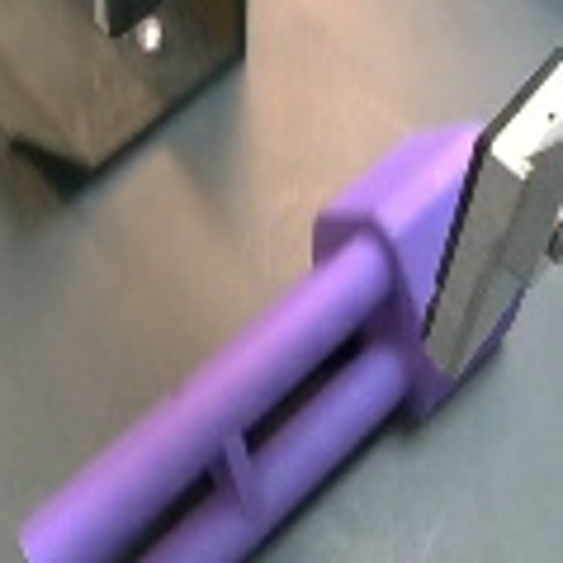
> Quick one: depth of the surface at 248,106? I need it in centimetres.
Depth: 29 centimetres.
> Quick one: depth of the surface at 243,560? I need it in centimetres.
Depth: 21 centimetres.
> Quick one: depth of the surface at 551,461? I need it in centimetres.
Depth: 23 centimetres.
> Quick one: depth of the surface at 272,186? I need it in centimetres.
Depth: 27 centimetres.
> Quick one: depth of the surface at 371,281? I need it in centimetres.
Depth: 20 centimetres.
